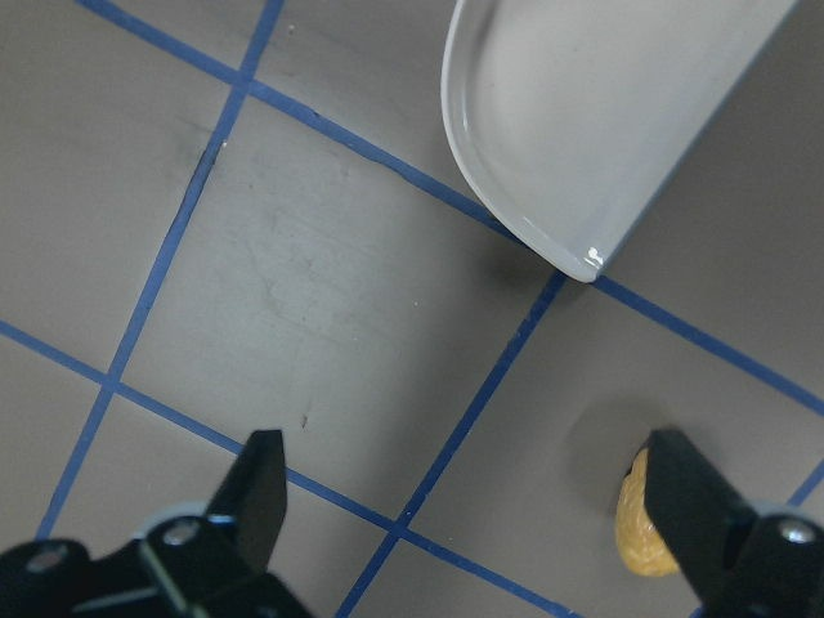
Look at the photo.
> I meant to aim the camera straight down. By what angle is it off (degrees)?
12
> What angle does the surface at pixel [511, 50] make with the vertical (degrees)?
87
